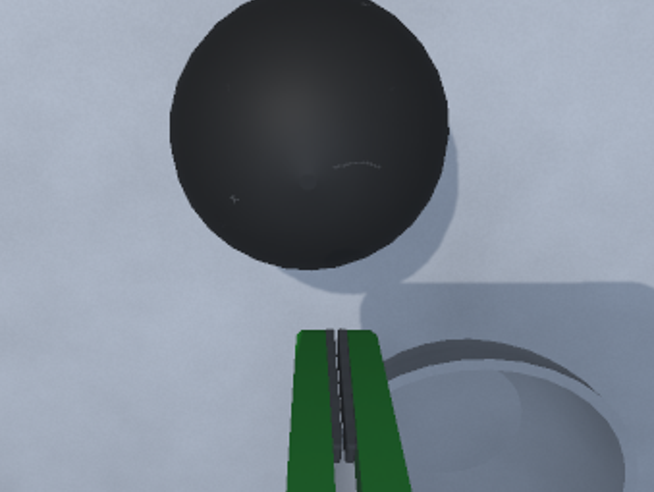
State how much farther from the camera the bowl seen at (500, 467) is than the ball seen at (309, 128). Along the optical axis, the bowl seen at (500, 467) is offset behind the ball seen at (309, 128) by 0.099 meters.
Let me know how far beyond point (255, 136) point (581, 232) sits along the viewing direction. The range offset of point (581, 232) beyond point (255, 136) is 0.070 meters.
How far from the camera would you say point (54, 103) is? From the lens, point (54, 103) is about 0.166 meters away.
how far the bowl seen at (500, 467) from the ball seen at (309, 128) As the crow flies, the bowl seen at (500, 467) to the ball seen at (309, 128) is 0.143 meters.
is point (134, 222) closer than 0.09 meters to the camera Nope
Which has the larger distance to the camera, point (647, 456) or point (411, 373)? Measured from the camera, the farther of point (647, 456) and point (411, 373) is point (647, 456).
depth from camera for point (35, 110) Looking through the camera, point (35, 110) is about 0.167 meters away.
